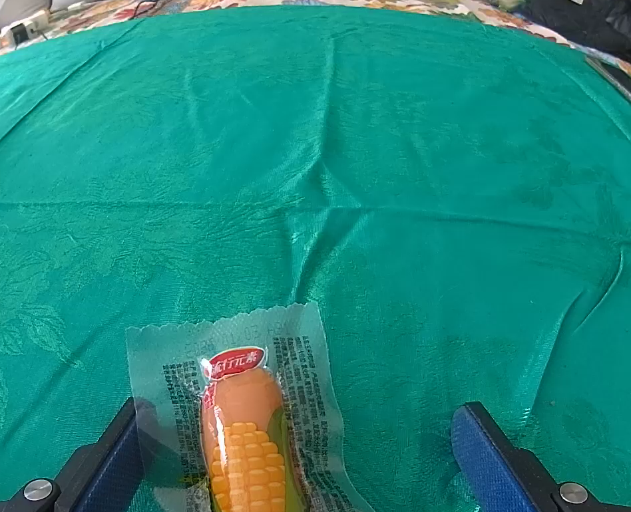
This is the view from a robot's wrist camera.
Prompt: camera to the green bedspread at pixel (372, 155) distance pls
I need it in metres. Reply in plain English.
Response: Along the camera's viewing axis, the green bedspread at pixel (372, 155) is 0.206 metres out.

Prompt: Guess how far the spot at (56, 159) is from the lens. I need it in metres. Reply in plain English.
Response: The spot at (56, 159) has a depth from the camera of 0.212 metres.

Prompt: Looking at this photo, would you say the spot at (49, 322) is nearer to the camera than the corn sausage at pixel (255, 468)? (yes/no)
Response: No.

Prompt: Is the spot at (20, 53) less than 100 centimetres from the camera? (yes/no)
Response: Yes.

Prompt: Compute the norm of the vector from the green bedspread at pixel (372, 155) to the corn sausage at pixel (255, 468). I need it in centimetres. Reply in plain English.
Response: The green bedspread at pixel (372, 155) and the corn sausage at pixel (255, 468) are 16.3 centimetres apart.

